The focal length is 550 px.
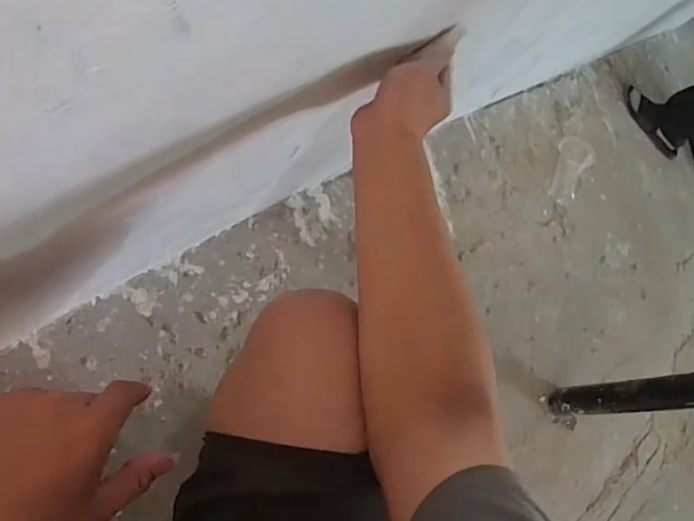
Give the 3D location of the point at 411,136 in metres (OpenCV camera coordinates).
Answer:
(0.053, -0.096, 0.421)

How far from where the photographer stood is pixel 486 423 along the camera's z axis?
34.4cm

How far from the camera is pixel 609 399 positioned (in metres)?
0.875

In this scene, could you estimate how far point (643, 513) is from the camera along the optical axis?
3.649 feet

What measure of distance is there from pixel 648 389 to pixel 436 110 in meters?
0.743

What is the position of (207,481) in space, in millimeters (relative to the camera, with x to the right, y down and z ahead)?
(-111, 183, 416)

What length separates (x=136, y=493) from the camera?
0.270 m

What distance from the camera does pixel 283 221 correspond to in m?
0.860

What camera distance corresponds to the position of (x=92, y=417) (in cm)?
25.1

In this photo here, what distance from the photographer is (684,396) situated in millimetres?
984

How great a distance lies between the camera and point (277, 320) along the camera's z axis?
40.1cm

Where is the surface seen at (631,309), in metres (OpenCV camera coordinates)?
(0.723, 0.094, 1.237)

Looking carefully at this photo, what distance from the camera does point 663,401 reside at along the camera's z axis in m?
0.944
